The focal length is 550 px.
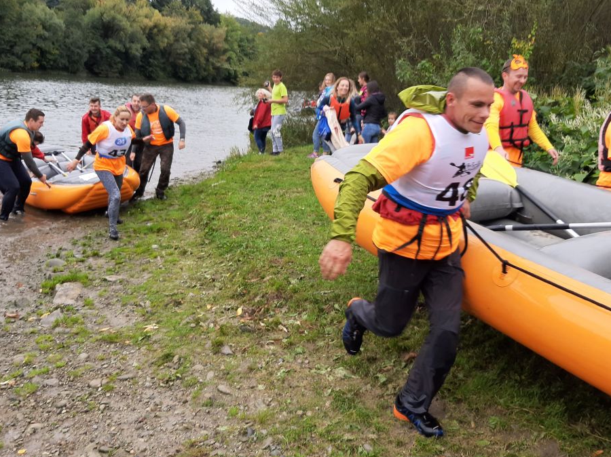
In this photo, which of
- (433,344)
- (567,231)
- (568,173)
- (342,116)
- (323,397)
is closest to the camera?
(433,344)

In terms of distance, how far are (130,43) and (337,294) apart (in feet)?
186

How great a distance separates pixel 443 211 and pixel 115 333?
9.02ft

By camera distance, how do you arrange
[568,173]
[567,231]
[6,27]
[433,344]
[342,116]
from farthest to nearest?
[6,27] > [342,116] > [568,173] > [567,231] > [433,344]

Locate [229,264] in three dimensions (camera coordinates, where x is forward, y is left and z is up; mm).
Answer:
(5557, 761, -362)

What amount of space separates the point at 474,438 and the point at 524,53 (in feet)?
25.7

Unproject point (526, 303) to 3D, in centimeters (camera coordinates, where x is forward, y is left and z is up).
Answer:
(296, -117, -39)

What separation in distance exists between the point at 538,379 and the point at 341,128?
8.76m

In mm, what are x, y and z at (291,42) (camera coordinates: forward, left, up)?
(15393, 394, 5258)

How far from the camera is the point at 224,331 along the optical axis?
4.22 metres

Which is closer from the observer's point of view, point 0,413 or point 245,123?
point 0,413

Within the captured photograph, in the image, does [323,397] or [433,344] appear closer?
[433,344]

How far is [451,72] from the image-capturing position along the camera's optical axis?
10.4m

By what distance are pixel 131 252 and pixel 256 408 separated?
11.3ft

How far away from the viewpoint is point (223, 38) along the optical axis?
6259 centimetres

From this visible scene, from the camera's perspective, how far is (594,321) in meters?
2.67

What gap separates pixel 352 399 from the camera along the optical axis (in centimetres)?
337

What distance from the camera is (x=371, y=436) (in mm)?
3052

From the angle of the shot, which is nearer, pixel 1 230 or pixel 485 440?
pixel 485 440

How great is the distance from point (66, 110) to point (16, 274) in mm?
20273

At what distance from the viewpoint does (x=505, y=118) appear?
5.06m

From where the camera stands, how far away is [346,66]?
15.4 m

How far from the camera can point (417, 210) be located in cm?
291
